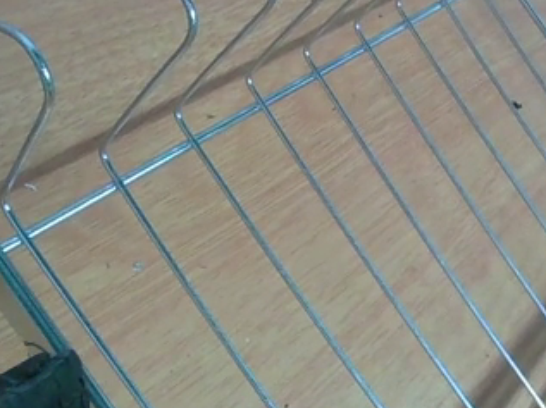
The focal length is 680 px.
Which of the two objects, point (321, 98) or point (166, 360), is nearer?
point (166, 360)

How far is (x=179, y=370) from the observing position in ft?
0.761

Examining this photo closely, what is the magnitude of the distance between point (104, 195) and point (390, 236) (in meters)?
0.117

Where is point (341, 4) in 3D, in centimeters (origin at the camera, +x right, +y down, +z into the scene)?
(3.2, -9.4, 30.9)

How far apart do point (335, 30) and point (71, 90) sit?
124mm

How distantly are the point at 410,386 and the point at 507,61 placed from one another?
7.42 inches

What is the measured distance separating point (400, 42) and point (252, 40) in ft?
0.267

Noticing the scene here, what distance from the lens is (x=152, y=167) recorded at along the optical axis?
9.82 inches

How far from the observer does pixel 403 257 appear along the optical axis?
0.284 metres

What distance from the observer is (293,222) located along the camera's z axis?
26.7cm

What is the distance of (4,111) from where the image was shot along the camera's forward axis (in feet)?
0.768

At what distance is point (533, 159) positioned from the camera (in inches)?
13.29

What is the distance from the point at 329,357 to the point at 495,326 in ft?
0.280

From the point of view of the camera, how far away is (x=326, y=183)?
0.279 meters

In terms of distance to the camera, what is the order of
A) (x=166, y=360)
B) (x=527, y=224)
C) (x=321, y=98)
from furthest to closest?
(x=527, y=224) → (x=321, y=98) → (x=166, y=360)

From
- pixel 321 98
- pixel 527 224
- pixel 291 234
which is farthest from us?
pixel 527 224

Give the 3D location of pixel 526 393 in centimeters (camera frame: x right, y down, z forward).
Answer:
(11.1, 8.3, 28.9)

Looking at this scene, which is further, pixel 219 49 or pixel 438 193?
pixel 438 193

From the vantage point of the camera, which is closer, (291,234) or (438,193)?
(291,234)

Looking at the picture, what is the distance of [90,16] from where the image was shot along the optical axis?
0.847 feet

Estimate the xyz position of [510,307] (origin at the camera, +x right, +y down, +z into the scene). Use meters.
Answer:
(0.108, 0.047, 0.300)

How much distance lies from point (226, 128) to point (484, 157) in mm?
135

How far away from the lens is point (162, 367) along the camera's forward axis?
0.755 feet
